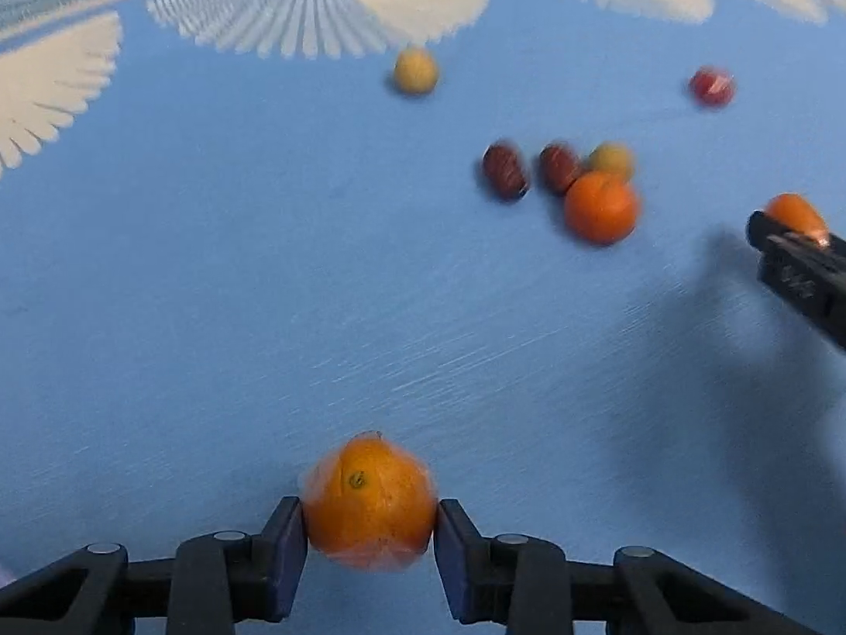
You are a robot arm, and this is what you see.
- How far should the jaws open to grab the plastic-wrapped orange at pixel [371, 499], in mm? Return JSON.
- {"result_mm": 33}
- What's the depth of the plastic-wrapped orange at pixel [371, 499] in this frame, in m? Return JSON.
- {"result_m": 0.131}
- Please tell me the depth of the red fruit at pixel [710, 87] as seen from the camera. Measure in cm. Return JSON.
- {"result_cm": 33.5}
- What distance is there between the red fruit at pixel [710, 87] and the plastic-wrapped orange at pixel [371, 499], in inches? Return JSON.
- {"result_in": 15.8}
